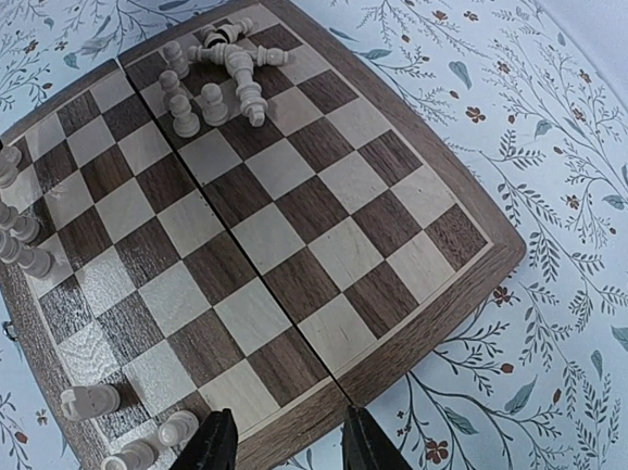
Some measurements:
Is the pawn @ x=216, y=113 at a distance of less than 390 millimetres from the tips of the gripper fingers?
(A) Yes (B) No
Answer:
A
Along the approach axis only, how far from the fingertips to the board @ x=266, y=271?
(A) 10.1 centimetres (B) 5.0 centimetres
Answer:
A
